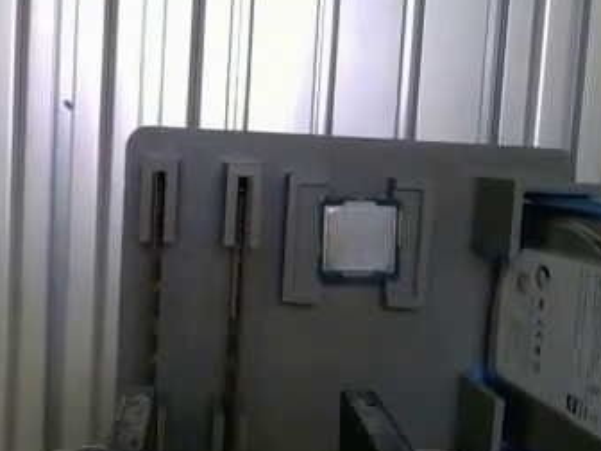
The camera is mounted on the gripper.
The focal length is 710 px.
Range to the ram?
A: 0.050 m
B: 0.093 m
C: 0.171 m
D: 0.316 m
D
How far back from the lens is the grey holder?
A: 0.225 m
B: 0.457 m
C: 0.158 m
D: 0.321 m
D
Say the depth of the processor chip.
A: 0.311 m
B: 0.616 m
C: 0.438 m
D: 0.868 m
A
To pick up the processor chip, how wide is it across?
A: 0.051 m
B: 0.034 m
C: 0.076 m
B
